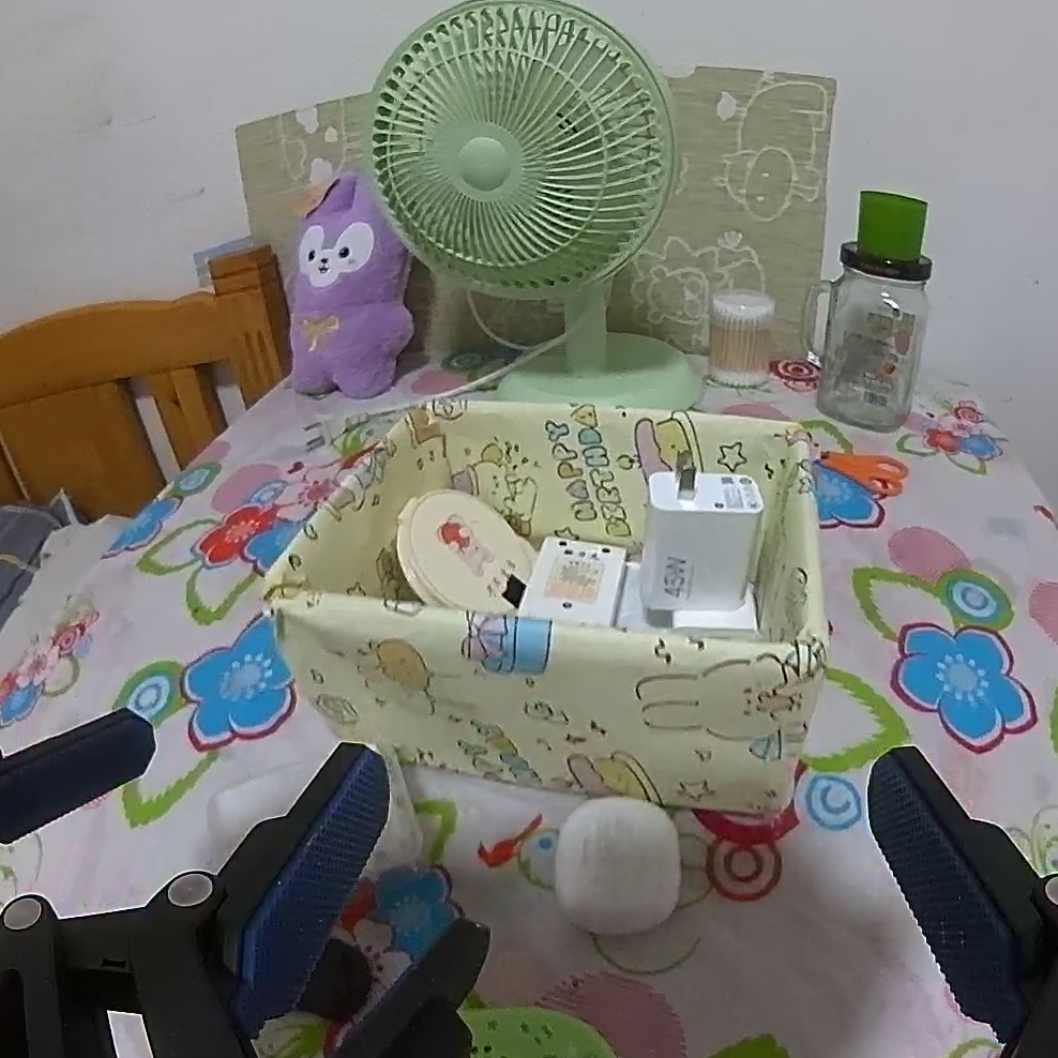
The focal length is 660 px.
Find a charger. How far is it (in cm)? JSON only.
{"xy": [701, 546], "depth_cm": 27.1}
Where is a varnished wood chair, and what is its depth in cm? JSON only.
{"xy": [87, 398], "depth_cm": 67.0}
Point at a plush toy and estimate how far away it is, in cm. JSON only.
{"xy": [349, 289], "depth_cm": 51.3}
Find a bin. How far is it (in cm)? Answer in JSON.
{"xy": [547, 697], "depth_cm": 21.1}
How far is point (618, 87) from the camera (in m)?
0.301
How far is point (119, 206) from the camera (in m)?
0.528
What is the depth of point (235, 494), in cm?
44.9
